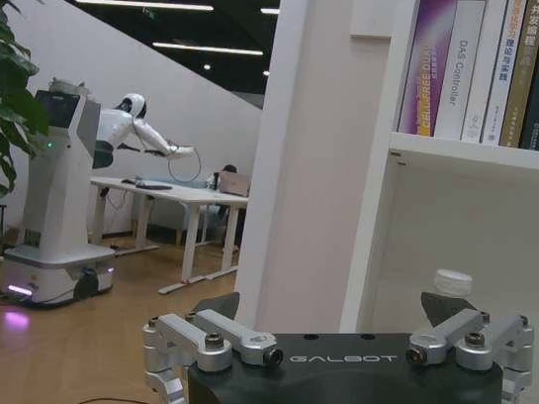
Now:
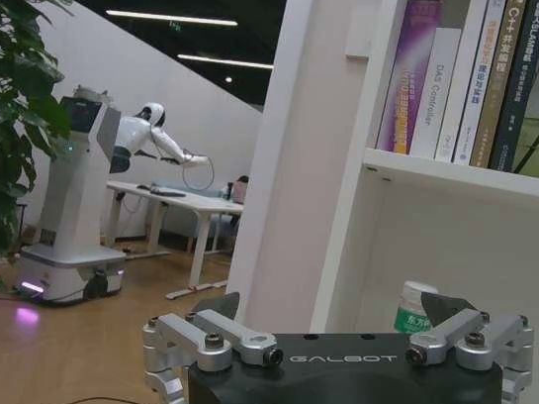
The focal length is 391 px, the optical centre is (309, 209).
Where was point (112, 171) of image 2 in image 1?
[95, 167]
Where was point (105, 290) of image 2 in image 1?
[96, 289]
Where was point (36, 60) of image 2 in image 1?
[6, 53]
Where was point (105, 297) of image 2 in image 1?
[96, 296]
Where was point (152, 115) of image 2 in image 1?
[133, 106]
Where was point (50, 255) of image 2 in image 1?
[37, 257]
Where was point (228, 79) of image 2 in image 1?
[207, 66]
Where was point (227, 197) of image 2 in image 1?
[214, 187]
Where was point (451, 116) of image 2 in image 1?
[477, 94]
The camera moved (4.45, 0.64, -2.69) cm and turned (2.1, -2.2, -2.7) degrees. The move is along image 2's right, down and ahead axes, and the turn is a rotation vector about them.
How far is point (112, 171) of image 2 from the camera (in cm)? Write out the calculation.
Match in image 1: (95, 167)
Lens distortion: small
Without the rotation = (95, 167) rotated by (-2.1, 2.2, 2.7) degrees = (117, 173)
Shift in x = 117 − 112 = 5 px, too small to triangulate
Estimated depth ≈ 254.5 cm
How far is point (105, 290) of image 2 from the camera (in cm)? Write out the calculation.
Match in image 1: (96, 289)
Lens distortion: small
Without the rotation = (96, 289) rotated by (-2.1, 2.2, 2.7) degrees = (110, 293)
Shift in x = 110 − 105 = 5 px, too small to triangulate
Estimated depth ≈ 259.0 cm
